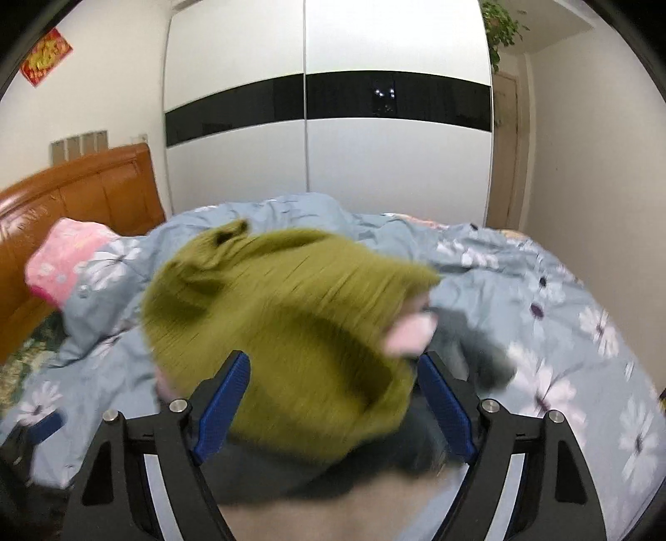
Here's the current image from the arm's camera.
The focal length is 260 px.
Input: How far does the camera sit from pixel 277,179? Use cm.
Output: 139.5 cm
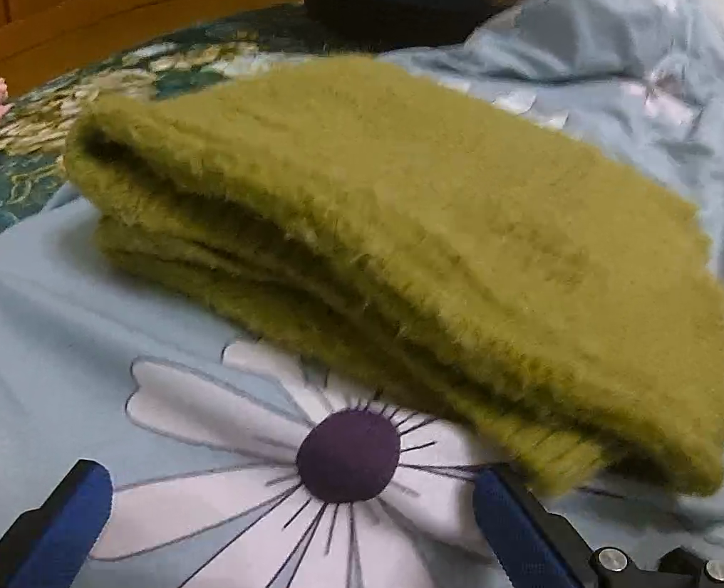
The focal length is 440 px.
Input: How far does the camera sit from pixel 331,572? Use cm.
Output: 10.0 cm
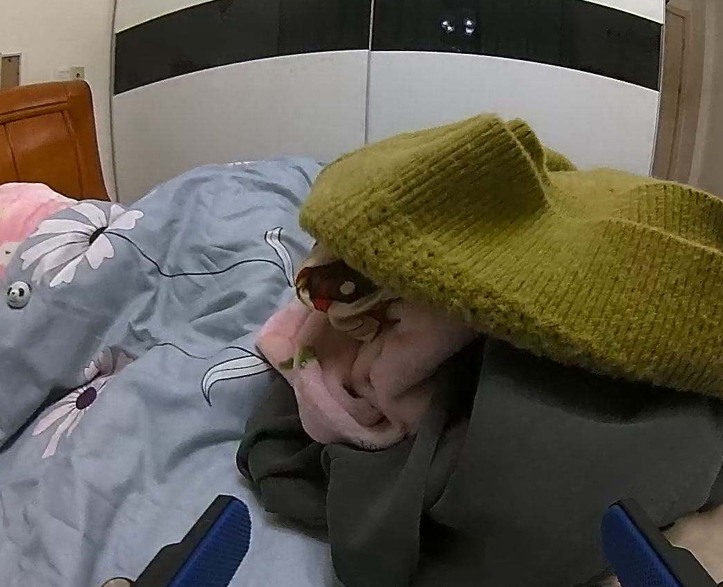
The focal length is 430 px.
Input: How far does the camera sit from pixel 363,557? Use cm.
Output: 19.3 cm
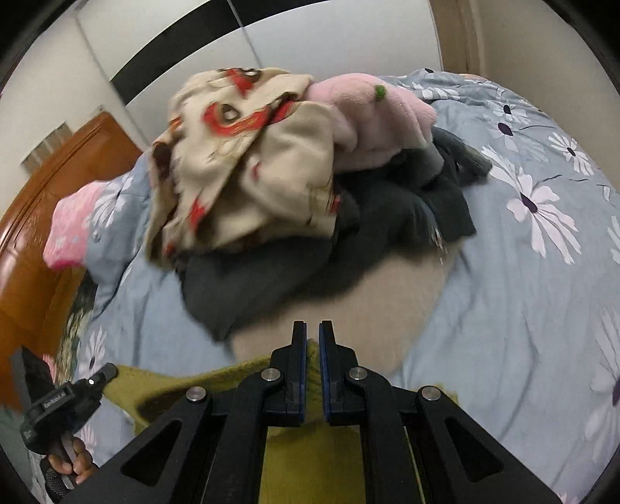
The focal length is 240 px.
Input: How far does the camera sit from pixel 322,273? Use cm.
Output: 19.5 cm
